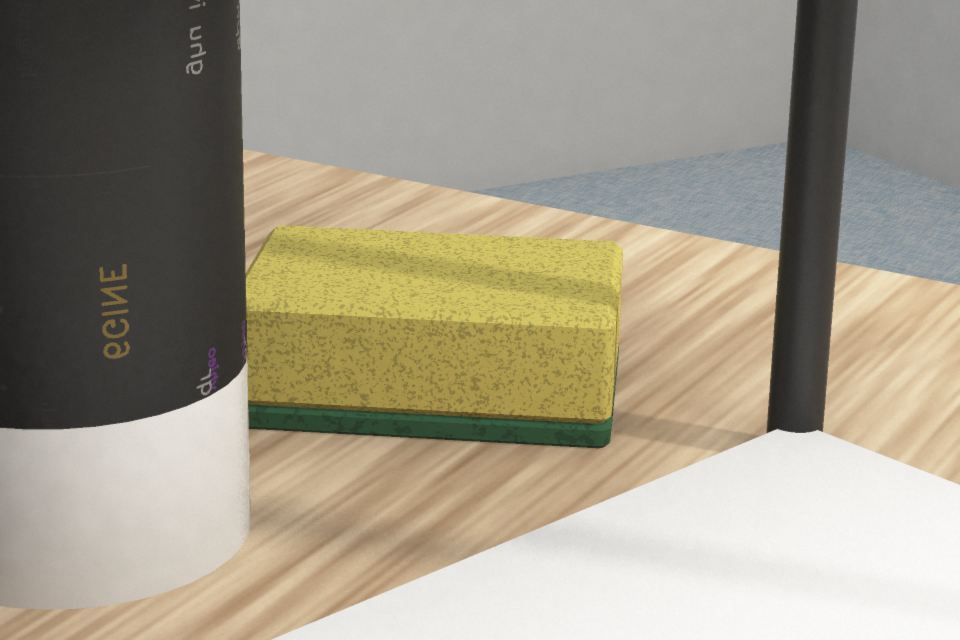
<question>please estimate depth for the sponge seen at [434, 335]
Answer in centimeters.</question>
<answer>51.0 cm.</answer>
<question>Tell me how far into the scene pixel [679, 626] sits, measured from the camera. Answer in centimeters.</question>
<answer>I'd say 41.9 cm.</answer>
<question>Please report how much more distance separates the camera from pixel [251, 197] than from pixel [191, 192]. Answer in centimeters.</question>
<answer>Pixel [251, 197] sits 27.4 cm further back.</answer>
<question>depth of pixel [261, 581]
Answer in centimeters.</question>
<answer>45.1 cm or so.</answer>
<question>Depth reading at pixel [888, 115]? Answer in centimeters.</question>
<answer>I'd say 385.6 cm.</answer>
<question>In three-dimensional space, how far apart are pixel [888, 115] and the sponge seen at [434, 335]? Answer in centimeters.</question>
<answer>Best guess: 344.7 cm.</answer>
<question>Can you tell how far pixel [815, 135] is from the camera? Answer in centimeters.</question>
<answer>Roughly 48.2 cm from the viewpoint.</answer>
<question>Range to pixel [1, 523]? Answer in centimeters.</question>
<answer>Its depth is about 43.2 cm.</answer>
